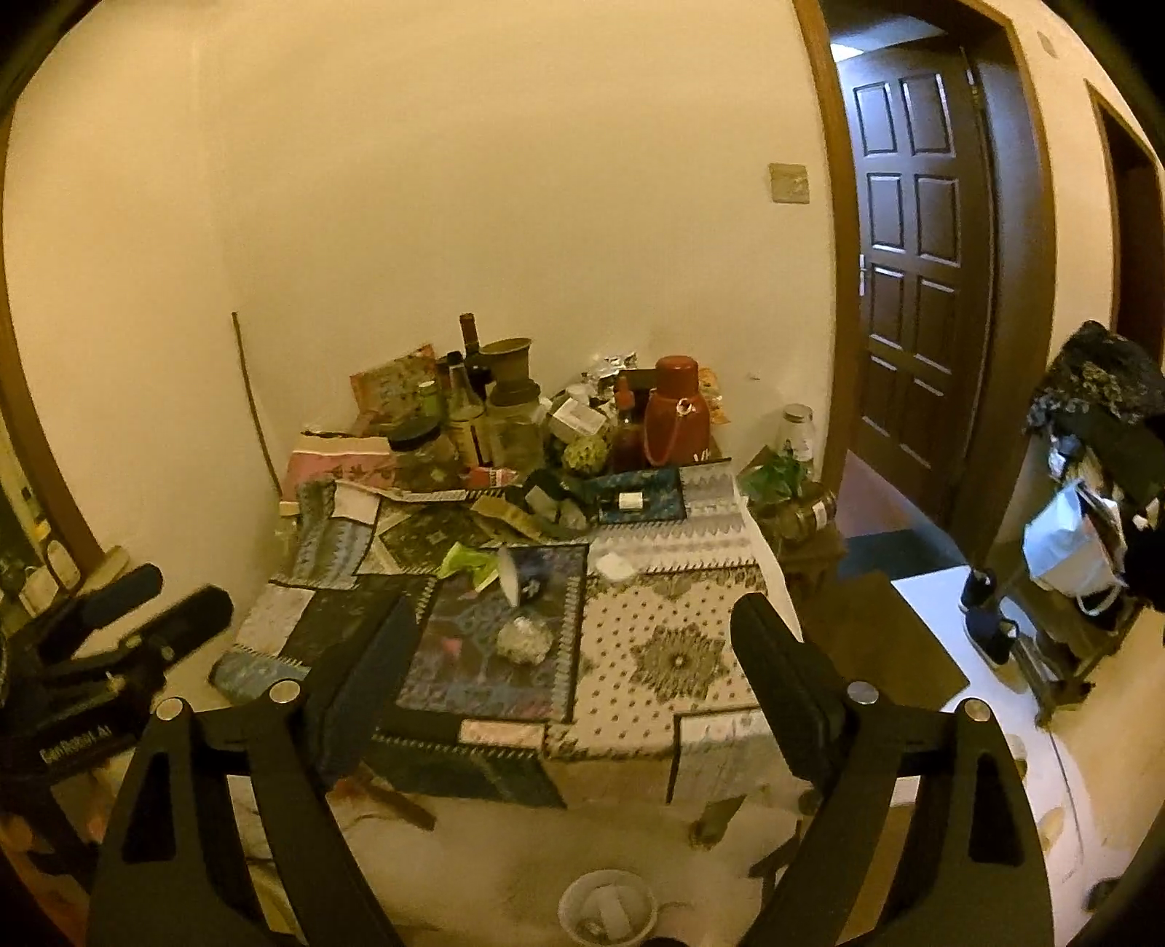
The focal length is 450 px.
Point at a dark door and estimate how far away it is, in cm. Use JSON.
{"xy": [918, 241], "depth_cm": 109.6}
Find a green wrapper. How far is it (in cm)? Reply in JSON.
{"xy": [467, 563], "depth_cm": 57.8}
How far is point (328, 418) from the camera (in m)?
1.047
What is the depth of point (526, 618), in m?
0.459
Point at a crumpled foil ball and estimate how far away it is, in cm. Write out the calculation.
Pixel: (525, 639)
Edges: (498, 630), (549, 651)
Apparent size = sqrt((549 - 498)^2 + (651 - 630)^2) = 55 px
True size ≈ 5.7 cm
Depth = focal length * true size / apparent size = 450 * 5.7 / 55 = 46.6 cm
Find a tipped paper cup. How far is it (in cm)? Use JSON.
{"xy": [521, 576], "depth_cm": 49.3}
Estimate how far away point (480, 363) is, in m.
0.782
